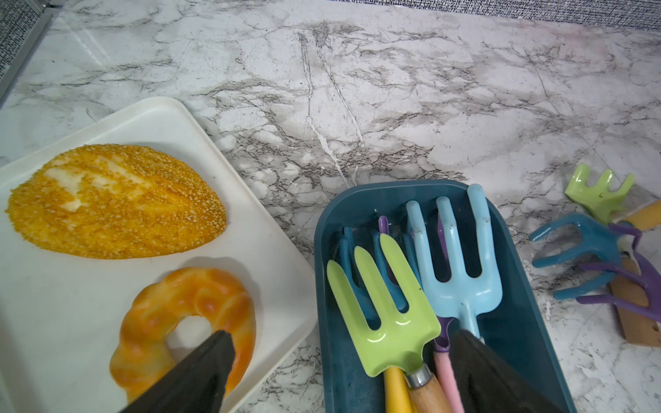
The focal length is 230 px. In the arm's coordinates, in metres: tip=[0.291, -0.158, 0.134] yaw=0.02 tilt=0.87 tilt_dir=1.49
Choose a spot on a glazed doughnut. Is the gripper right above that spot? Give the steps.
Glazed doughnut: pixel (196, 291)
Where the gripper would land: (326, 330)
Gap right in the image ~ -0.105 m
Gap up in the image ~ 0.025 m
Image right, in the arm's axes = (cos(yaw), sin(yaw)) = (cos(0.02), sin(0.02)) = (1.000, 0.020)
Image up, in the arm's axes = (-sin(yaw), cos(yaw)) = (-0.020, 1.000)
Move = gap right * image right + gap up * image up = -0.105 * (1.000, 0.020) + 0.025 * (-0.020, 1.000) = (-0.105, 0.023) m
Goal = tip + move = (0.291, -0.158) + (-0.105, 0.023) = (0.186, -0.135) m
Distance to move = sqrt((-0.105)**2 + 0.023**2) = 0.107 m
Lined up (within 0.02 m)? 0.107 >= 0.02, so no
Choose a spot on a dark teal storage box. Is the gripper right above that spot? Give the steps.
Dark teal storage box: pixel (513, 327)
Where the gripper would land: (326, 330)
Gap right in the image ~ 0.149 m
Gap up in the image ~ 0.000 m
Image right, in the arm's axes = (cos(yaw), sin(yaw)) = (cos(0.02), sin(0.02)) = (1.000, 0.020)
Image up, in the arm's axes = (-sin(yaw), cos(yaw)) = (-0.020, 1.000)
Move = gap right * image right + gap up * image up = 0.149 * (1.000, 0.020) + 0.000 * (-0.020, 1.000) = (0.149, 0.003) m
Goal = tip + move = (0.291, -0.158) + (0.149, 0.003) = (0.440, -0.155) m
Distance to move = sqrt(0.149**2 + 0.003**2) = 0.149 m
Lined up (within 0.02 m)? 0.149 >= 0.02, so no
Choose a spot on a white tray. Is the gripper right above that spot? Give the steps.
White tray: pixel (67, 297)
Where the gripper would land: (326, 330)
Gap right in the image ~ -0.220 m
Gap up in the image ~ 0.022 m
Image right, in the arm's axes = (cos(yaw), sin(yaw)) = (cos(0.02), sin(0.02)) = (1.000, 0.020)
Image up, in the arm's axes = (-sin(yaw), cos(yaw)) = (-0.020, 1.000)
Move = gap right * image right + gap up * image up = -0.220 * (1.000, 0.020) + 0.022 * (-0.020, 1.000) = (-0.220, 0.018) m
Goal = tip + move = (0.291, -0.158) + (-0.220, 0.018) = (0.071, -0.140) m
Distance to move = sqrt((-0.220)**2 + 0.018**2) = 0.221 m
Lined up (within 0.02 m)? 0.221 >= 0.02, so no
